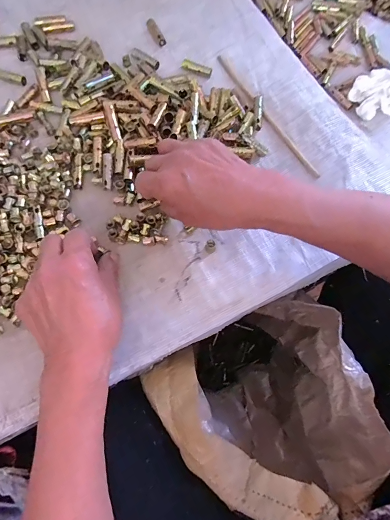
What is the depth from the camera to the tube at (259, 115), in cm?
40.1
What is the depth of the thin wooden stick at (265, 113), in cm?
40.3
